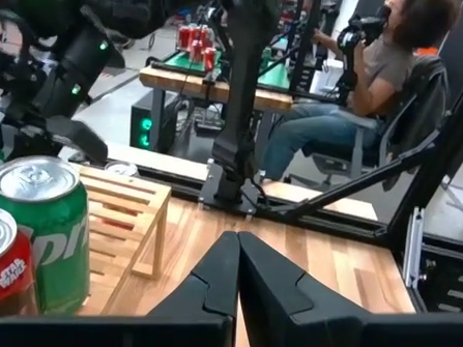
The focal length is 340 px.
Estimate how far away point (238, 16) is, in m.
0.525
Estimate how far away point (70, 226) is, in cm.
22.2
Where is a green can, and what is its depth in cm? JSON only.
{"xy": [38, 191], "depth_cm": 21.4}
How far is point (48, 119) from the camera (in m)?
0.316
